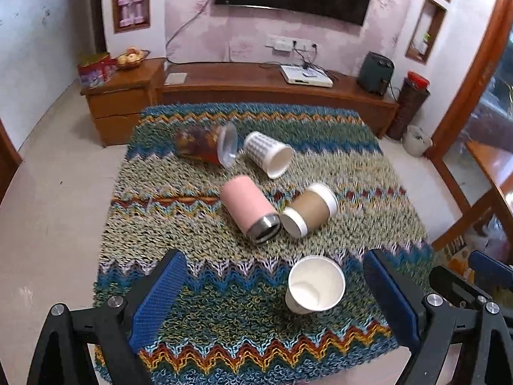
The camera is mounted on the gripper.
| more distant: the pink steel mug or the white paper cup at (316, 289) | the pink steel mug |
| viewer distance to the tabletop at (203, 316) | 28.4cm |
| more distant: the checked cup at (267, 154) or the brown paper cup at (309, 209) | the checked cup |
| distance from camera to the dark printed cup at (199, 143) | 41.7cm |
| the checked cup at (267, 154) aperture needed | 6.0cm |
